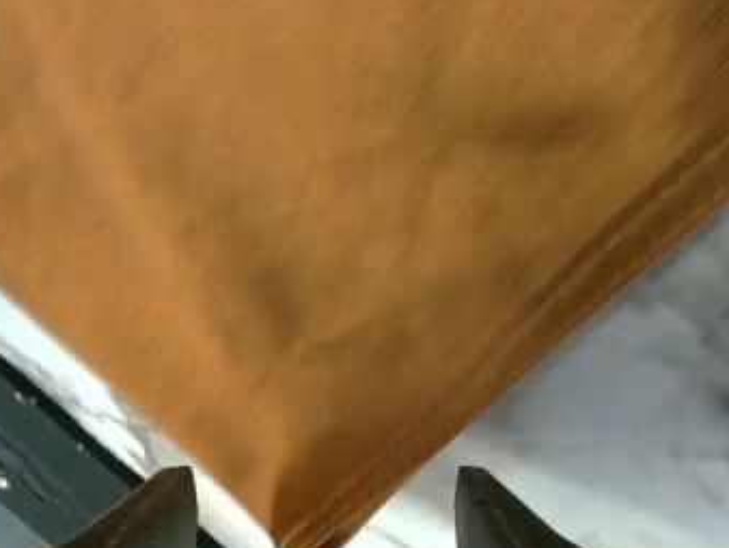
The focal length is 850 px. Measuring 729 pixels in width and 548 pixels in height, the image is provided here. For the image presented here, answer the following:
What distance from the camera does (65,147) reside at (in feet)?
0.54

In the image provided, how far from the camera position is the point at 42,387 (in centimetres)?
25.8

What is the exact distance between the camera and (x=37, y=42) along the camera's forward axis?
0.485 feet

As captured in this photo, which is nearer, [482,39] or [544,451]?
[482,39]

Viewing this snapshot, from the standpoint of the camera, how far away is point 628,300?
0.12 metres

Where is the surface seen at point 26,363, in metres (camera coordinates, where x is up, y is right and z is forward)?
(-0.027, -0.102, 0.252)

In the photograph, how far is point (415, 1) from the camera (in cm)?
10.4

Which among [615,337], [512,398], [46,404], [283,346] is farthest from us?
[46,404]

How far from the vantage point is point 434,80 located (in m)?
0.11

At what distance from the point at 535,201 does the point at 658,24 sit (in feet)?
0.10

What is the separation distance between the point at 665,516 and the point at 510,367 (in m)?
0.04

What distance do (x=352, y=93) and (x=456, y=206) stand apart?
0.02 metres

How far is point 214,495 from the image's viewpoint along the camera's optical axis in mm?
242

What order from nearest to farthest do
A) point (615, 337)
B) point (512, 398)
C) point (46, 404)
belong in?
point (615, 337) < point (512, 398) < point (46, 404)

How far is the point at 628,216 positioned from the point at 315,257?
0.06 metres

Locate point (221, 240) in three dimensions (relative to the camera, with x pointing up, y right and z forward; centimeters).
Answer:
(0.6, -2.6, 15.5)

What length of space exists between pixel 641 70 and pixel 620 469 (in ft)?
0.24

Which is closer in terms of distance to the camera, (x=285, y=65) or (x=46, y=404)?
(x=285, y=65)

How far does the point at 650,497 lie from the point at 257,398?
0.08m

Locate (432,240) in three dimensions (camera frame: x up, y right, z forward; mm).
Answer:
(5, 10, 128)

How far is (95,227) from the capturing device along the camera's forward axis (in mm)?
177

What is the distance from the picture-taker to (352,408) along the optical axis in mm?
166

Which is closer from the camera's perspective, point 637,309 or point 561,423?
point 637,309
